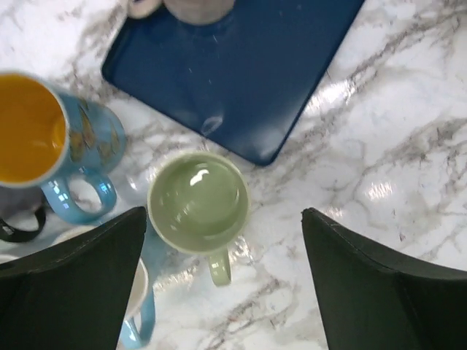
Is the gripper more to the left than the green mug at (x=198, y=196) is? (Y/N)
N
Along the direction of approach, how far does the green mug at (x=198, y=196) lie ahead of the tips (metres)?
around 0.108 m
